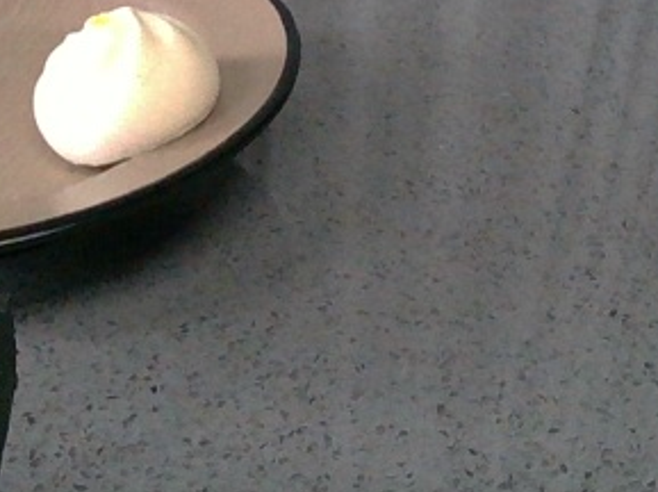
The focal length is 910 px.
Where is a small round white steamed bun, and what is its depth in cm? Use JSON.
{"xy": [133, 80], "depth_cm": 25.8}
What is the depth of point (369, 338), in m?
0.255
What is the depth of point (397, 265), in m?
0.283
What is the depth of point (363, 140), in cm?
34.7
